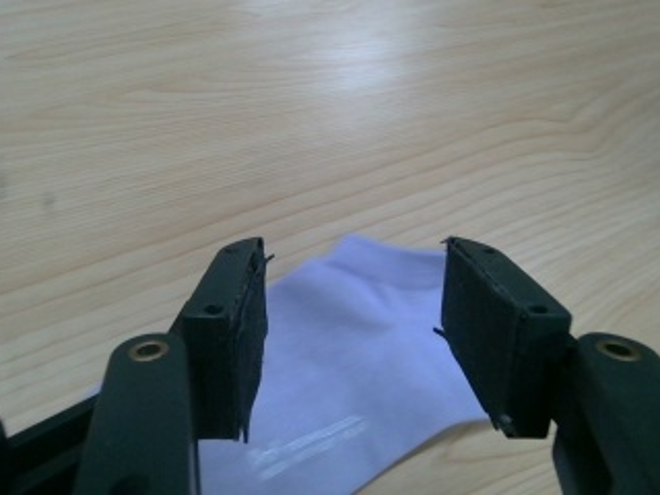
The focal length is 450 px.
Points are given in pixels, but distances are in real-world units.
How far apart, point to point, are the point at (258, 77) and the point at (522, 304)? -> 23.1cm
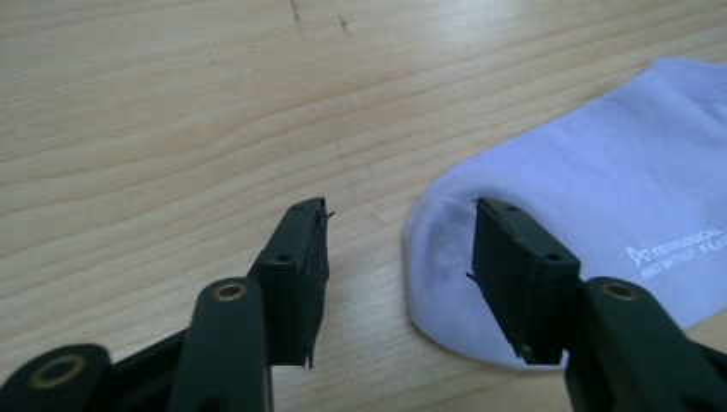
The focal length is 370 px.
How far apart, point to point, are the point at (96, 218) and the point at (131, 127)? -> 4.1cm
